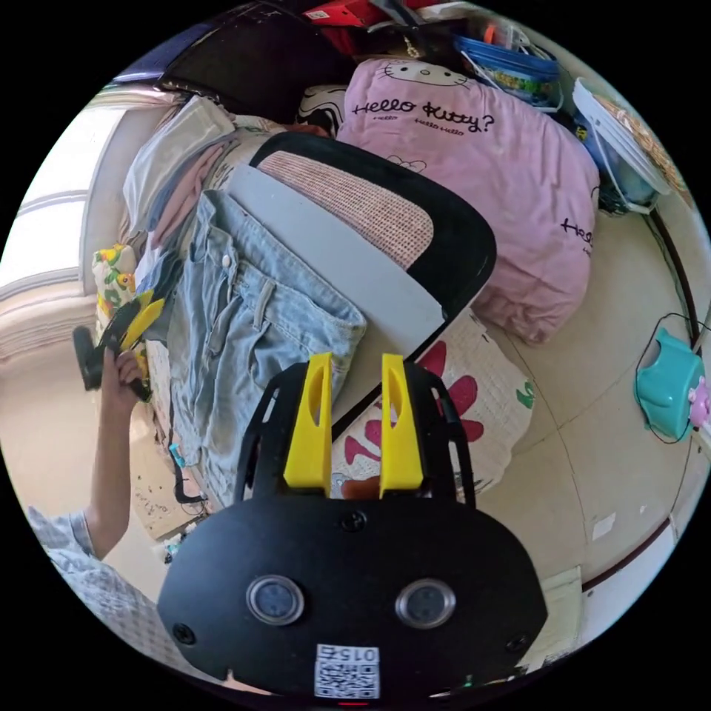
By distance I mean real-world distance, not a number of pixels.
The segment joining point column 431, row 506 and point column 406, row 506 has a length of 0.007 meters.
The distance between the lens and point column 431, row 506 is 0.047 meters.
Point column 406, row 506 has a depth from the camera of 0.047 meters.
